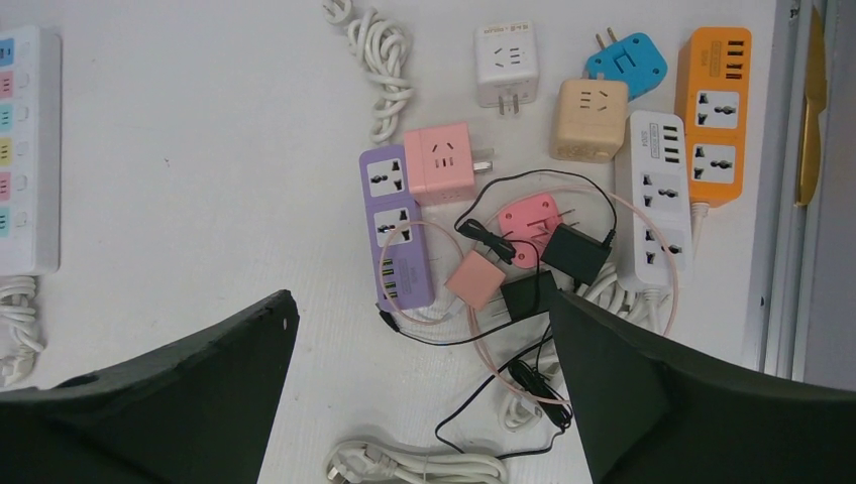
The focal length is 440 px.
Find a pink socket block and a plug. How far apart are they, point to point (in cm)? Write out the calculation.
Pink socket block: at (473, 282), depth ≈ 38.8 cm
Plug: at (628, 63), depth ≈ 40.9 cm
Gap across the image ≈ 25.4 cm
Depth gap = 40.9 − 38.8 = 2.1 cm
Straight-line distance = √(gap across the image² + depth gap²) = √(25.4² + 2.1²) = 25.5 cm
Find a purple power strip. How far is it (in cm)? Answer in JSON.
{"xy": [394, 209], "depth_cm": 41.3}
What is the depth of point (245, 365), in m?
0.11
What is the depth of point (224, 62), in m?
0.50
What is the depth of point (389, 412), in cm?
41.5
